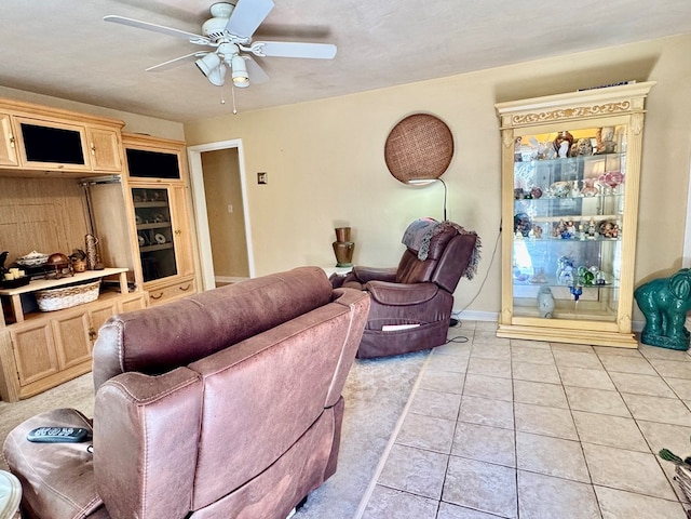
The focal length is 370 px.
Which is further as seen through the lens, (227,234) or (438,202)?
(227,234)

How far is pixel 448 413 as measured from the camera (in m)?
2.14

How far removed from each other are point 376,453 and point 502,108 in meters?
2.70

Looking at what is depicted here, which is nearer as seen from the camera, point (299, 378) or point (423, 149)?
point (299, 378)

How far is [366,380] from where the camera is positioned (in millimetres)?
2604

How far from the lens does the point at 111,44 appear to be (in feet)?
7.93

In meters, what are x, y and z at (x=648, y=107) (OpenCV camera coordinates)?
(2.38, -1.19, 2.89)

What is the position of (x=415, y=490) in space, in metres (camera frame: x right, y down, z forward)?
(0.30, 1.01, 1.61)

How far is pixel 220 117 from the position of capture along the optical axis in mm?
4535

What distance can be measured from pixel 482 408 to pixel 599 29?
2.72 m

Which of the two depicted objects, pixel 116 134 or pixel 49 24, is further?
pixel 116 134

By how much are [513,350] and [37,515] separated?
291 cm

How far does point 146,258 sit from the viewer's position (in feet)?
12.6

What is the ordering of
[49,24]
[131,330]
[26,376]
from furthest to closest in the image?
[26,376], [49,24], [131,330]

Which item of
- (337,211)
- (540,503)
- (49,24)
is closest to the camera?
(540,503)

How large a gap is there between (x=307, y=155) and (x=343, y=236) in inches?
42.4

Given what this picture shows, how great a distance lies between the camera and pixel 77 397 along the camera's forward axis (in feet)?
8.60

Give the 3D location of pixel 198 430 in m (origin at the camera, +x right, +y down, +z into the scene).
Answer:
(-0.33, 0.38, 0.82)

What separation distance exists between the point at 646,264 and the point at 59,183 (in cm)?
516

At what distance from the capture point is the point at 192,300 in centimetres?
109

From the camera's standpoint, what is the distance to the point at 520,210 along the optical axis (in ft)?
10.6

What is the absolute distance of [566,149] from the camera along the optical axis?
9.95ft

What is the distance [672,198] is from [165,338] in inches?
146
